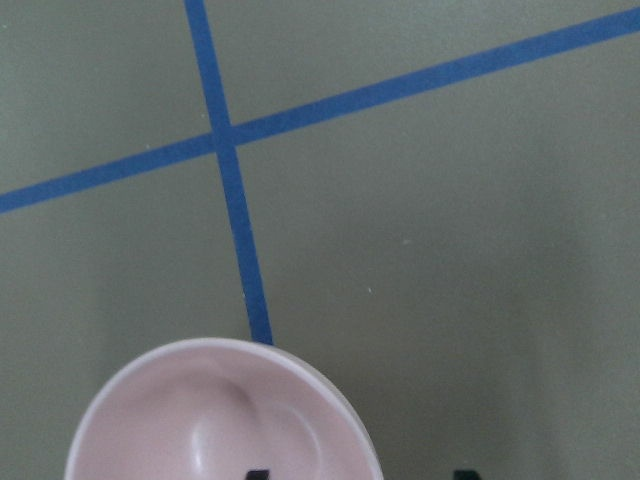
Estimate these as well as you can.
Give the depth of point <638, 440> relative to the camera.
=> 180 mm
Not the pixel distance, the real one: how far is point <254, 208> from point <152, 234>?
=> 53 mm
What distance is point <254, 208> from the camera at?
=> 216 mm
